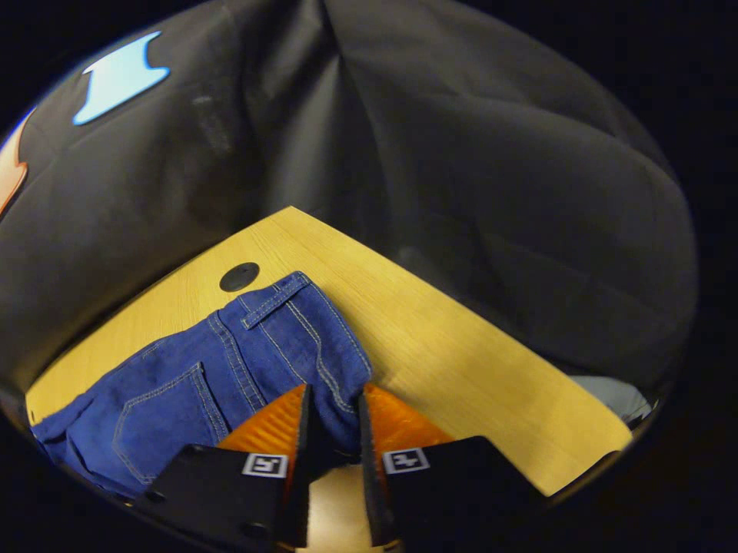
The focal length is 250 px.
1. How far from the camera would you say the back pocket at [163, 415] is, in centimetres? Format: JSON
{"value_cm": 11.4}
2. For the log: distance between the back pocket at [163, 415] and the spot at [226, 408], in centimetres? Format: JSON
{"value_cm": 7.1}
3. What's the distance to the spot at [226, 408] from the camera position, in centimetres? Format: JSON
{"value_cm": 12.7}
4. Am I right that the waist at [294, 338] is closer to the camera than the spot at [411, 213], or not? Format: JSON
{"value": true}
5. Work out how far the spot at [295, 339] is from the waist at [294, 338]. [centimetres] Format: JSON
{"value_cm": 0.2}
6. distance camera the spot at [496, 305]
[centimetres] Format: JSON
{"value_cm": 53.3}
